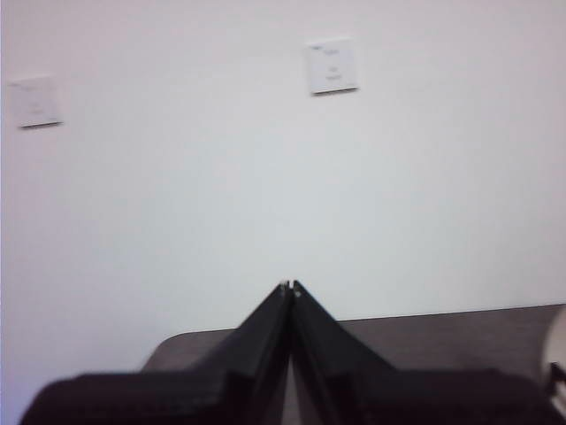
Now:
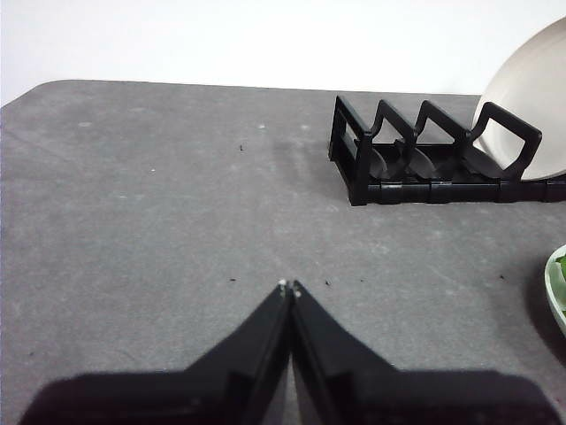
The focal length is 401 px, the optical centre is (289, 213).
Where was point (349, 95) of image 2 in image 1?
[418, 322]
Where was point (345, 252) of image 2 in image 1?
out of view
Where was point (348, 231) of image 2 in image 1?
out of view
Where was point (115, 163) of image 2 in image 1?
out of view
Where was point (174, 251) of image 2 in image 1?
out of view
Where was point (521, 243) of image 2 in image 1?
out of view
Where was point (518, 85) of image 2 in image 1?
out of view
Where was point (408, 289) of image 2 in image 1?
out of view
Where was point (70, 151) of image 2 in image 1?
out of view
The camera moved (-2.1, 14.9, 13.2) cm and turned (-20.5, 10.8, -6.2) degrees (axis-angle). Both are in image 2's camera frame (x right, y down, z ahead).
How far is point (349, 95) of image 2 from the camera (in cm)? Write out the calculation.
In image 1: (418, 322)
Lens distortion: small
With the camera's turn undone = (418, 322) rotated by (20.5, -10.8, 6.2) degrees = (331, 183)
Shift in y = 183 − 95 = 88 px
Pixels from centre = 183 − 213 = -30 px
Depth = (focal length × move down − pixels from centre × move ahead) / shift = (401 × 14.9 − (-30) × 13.2) / 88 = (5974.9 − (-396)) / 88 = 6370.9 / 88 = 72.4 cm
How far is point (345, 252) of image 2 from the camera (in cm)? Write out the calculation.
In image 1: out of view, so can't triangulate
Estimated depth ≈ 34.3 cm
